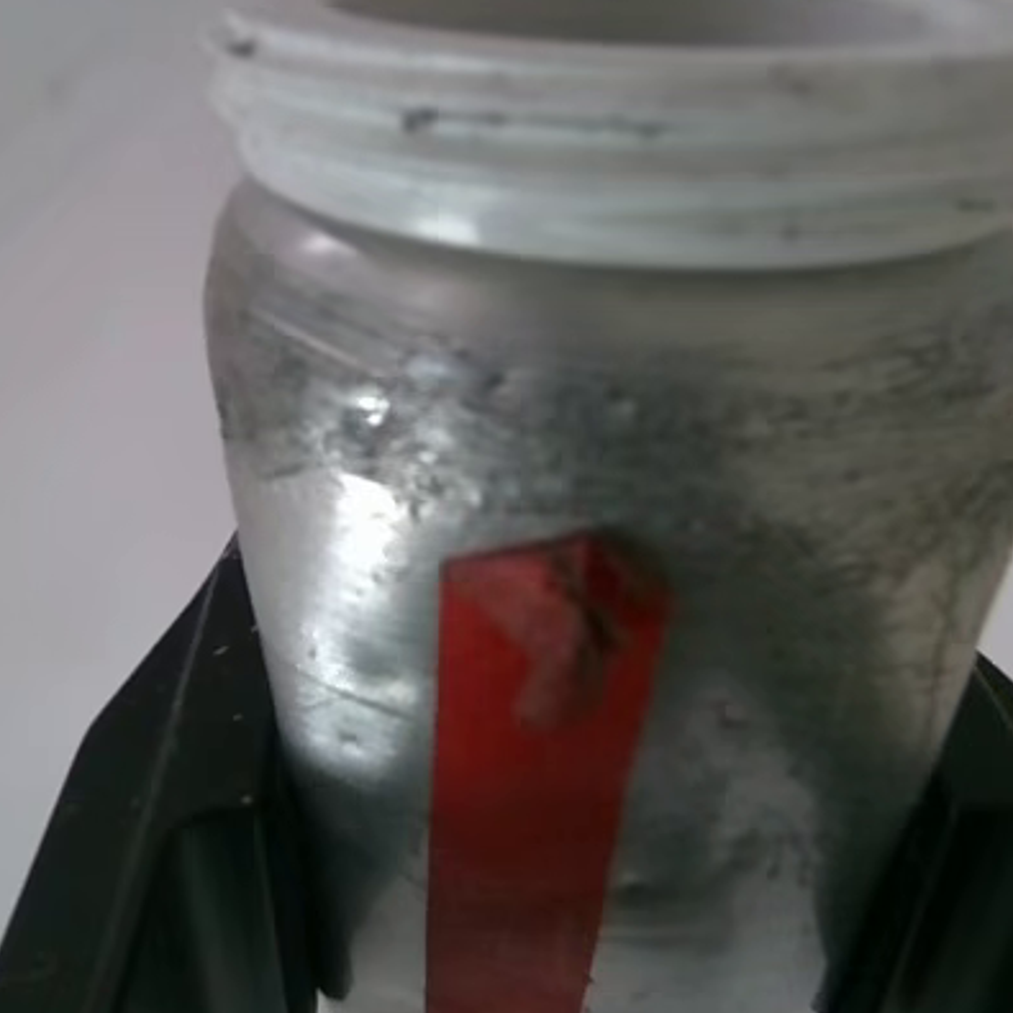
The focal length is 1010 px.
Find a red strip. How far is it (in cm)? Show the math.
Pixel: (550, 627)
Edges: (435, 793), (622, 803)
Span in the image = sqrt((622 - 435)**2 + (803 - 793)**2) = 187 px
True span ~ 1.0 cm
Distance = focal length * true span / span in the image = 1010 * 1.0 / 187 = 5.4 cm
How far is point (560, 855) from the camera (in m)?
0.058
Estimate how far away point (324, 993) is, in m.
0.070
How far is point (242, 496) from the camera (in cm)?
6.0
